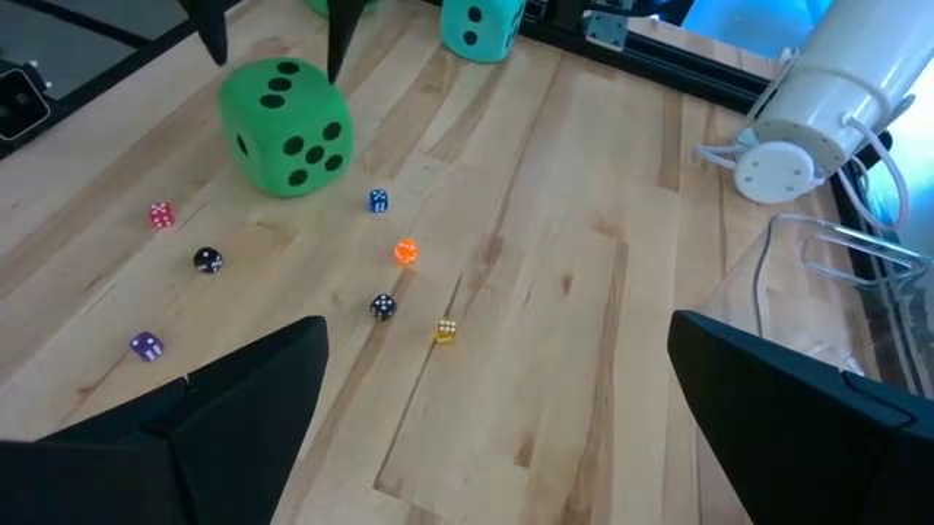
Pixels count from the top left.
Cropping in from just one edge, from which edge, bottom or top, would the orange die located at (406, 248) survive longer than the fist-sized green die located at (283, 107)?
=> top
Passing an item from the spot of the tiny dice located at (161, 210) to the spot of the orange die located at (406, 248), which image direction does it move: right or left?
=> right
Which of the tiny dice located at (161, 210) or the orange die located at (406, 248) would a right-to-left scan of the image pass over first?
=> the orange die
